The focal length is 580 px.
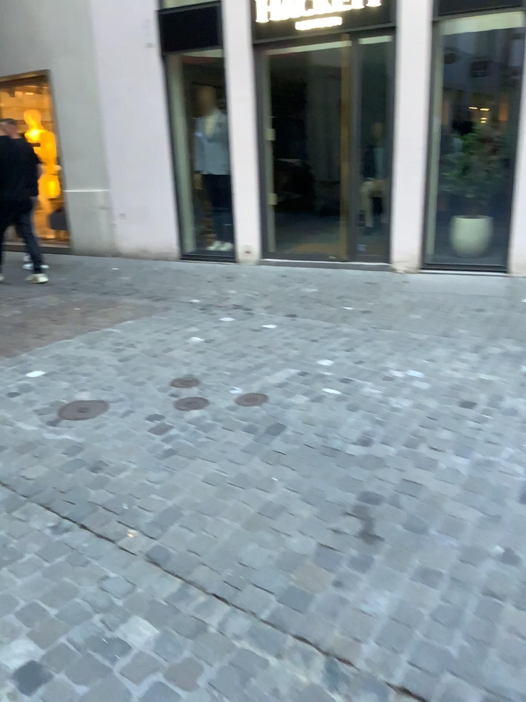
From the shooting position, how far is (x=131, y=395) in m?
3.25

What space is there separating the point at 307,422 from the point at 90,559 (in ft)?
4.05

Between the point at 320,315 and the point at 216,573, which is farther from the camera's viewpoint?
the point at 320,315

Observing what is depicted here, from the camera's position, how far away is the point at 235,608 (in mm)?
1748

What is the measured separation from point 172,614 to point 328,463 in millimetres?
980

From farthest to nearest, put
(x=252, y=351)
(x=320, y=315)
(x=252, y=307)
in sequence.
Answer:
(x=252, y=307) > (x=320, y=315) > (x=252, y=351)

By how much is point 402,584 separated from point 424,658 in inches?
10.5

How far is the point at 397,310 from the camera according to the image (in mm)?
4742

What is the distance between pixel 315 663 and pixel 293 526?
1.91 feet

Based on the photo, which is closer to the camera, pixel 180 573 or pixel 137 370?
pixel 180 573

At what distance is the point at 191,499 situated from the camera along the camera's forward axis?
7.48ft

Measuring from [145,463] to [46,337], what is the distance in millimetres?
2169

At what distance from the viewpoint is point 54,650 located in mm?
1606

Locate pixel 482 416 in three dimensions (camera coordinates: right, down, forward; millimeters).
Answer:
(1076, 359, 2857)

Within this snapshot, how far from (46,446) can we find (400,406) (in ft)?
5.70

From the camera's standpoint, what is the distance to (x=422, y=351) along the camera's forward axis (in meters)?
3.77

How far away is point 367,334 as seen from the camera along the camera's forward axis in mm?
4129

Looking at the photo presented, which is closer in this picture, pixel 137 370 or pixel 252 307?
pixel 137 370

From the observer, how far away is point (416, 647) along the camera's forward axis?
1579 millimetres

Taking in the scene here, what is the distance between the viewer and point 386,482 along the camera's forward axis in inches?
91.7

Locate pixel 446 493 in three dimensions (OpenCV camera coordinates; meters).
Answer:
(0.71, 0.57, 2.24)

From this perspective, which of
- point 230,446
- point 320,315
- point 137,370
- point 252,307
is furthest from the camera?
point 252,307

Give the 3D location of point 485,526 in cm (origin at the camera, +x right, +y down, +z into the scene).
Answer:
(78, 64, 204)
